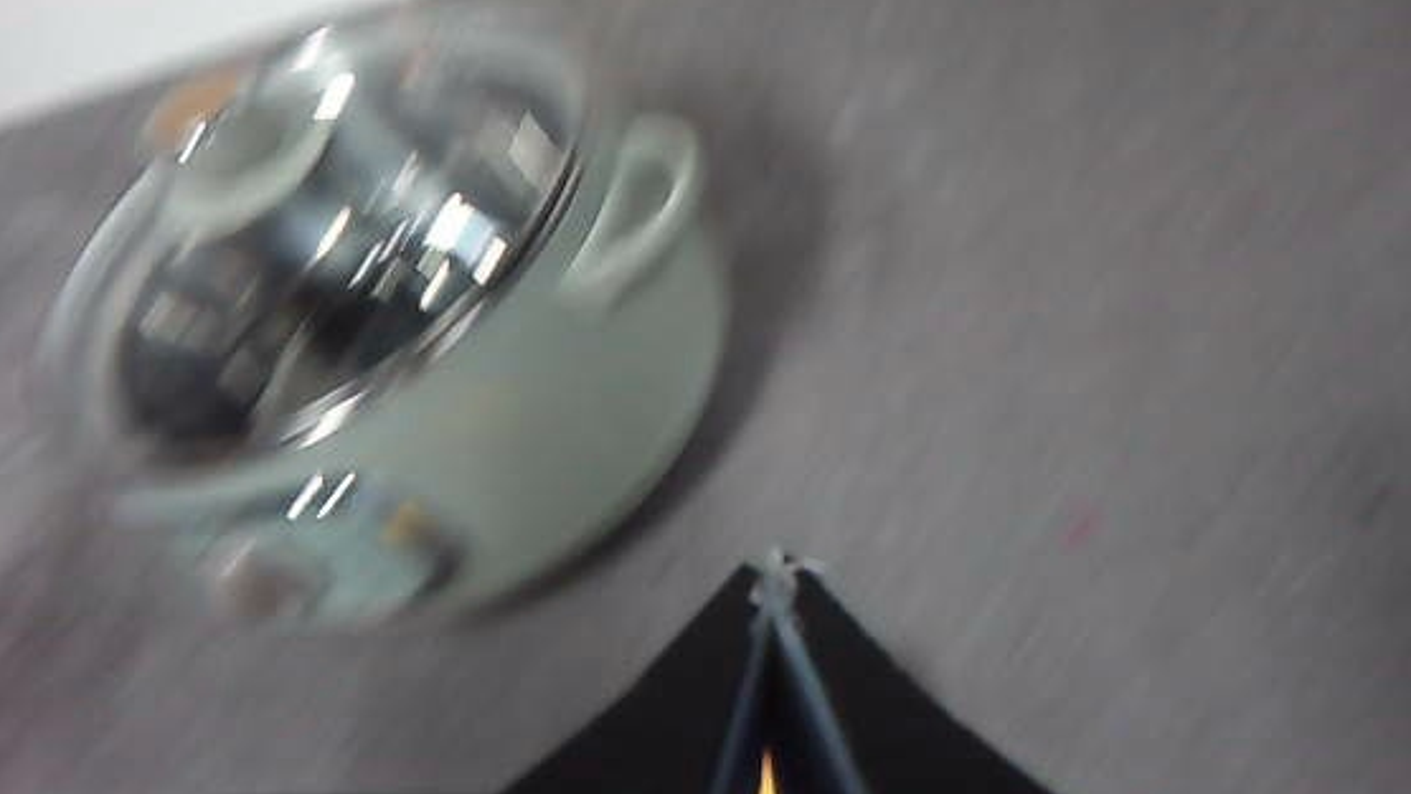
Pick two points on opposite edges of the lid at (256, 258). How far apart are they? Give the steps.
True size ≈ 24.5 cm
Edge pixels: (58, 403), (546, 47)
Size in pixels = √((546 - 58)² + (403 - 47)²) = 604 px
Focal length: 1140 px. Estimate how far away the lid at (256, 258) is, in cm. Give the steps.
Depth = focal length · true size / size in pixels = 1140 · 24.5 / 604 = 46.2 cm
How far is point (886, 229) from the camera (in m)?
0.510
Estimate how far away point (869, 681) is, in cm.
9.9
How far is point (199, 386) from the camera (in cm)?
47.8
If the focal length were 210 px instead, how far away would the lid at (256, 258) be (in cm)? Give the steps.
Depth = focal length · true size / size in pixels = 210 · 24.5 / 604 = 8.5 cm
